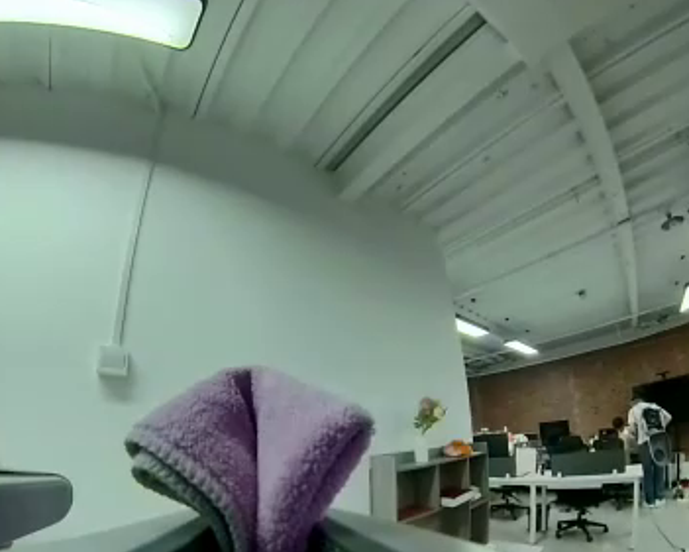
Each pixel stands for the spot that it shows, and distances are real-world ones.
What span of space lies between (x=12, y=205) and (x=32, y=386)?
0.62m

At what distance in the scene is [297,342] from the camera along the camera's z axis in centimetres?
109.3

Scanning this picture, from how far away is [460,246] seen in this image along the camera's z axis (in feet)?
8.36

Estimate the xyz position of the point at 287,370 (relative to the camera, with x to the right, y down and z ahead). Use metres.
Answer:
(-0.196, 0.334, 1.011)

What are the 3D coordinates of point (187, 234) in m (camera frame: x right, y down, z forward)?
(-0.548, -0.171, 0.983)

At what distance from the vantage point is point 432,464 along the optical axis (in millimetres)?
1147

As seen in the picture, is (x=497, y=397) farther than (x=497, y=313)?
Yes

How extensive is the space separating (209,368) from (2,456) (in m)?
0.66

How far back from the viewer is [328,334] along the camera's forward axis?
1.21 meters

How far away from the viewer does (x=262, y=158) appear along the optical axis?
1430 millimetres

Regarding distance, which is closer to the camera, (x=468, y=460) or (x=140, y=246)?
(x=140, y=246)

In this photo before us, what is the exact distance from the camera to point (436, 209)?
2.16m

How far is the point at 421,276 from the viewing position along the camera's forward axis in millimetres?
1904

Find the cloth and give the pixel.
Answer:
(252,464)

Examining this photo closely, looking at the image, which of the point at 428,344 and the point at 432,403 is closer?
the point at 432,403

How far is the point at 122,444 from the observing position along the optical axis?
55.5 centimetres

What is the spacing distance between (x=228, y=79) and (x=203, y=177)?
1.612ft

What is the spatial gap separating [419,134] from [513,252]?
1.73m
